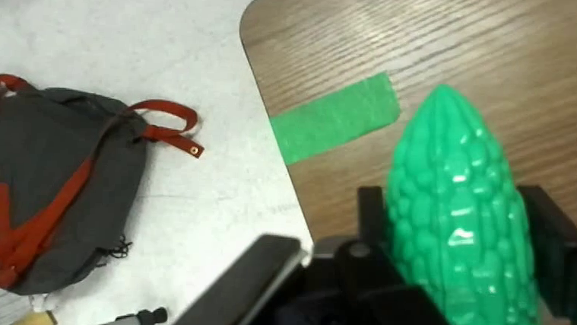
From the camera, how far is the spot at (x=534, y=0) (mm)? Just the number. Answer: 231
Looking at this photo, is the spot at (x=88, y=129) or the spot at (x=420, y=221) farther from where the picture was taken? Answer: spot at (x=88, y=129)
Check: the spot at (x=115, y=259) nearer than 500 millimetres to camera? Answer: nope
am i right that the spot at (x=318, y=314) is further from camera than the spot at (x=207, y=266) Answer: nope
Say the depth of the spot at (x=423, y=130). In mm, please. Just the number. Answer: 148
